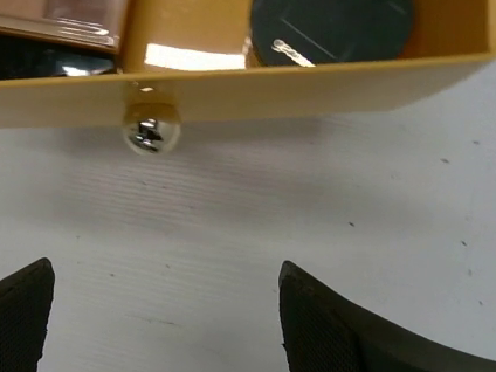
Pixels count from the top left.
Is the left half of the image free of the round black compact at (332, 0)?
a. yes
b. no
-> a.
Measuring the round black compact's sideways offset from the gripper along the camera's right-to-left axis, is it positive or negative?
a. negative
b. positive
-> a.
